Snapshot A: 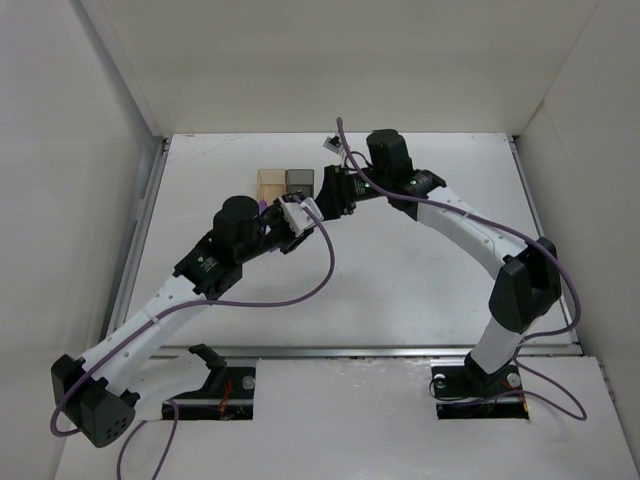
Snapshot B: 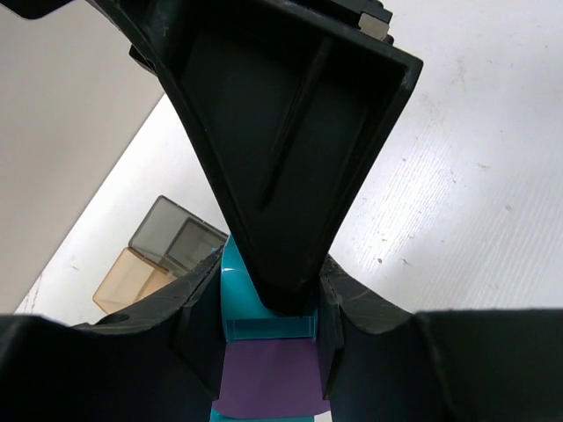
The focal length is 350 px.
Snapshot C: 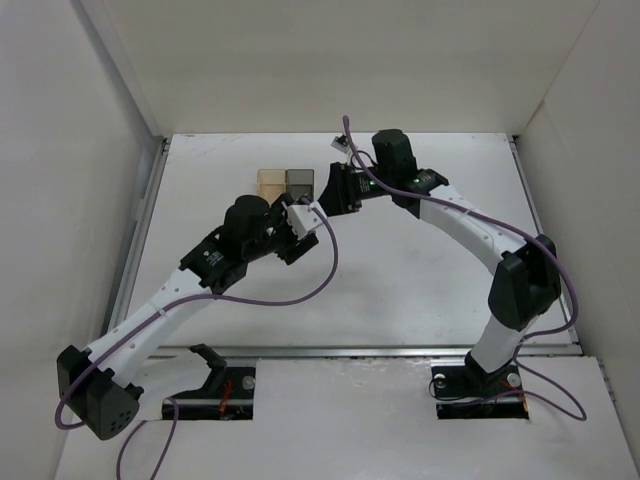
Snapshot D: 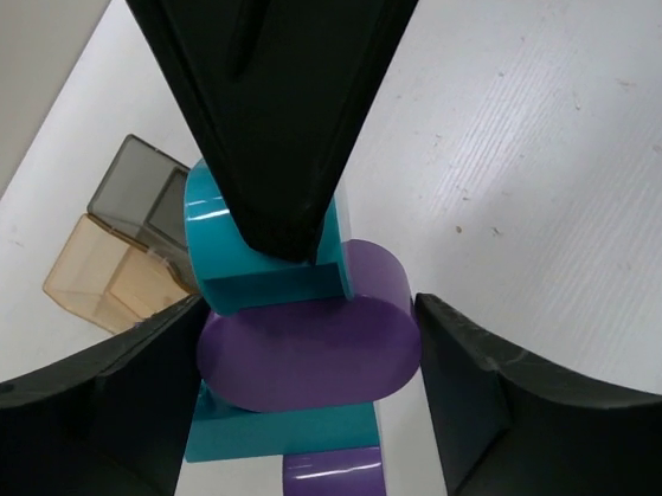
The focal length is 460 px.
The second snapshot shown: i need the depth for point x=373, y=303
3.3 in
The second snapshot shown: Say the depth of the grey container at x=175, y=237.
19.6 in
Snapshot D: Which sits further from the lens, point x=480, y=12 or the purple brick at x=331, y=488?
Point x=480, y=12
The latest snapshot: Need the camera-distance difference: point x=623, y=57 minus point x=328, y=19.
10.5 in
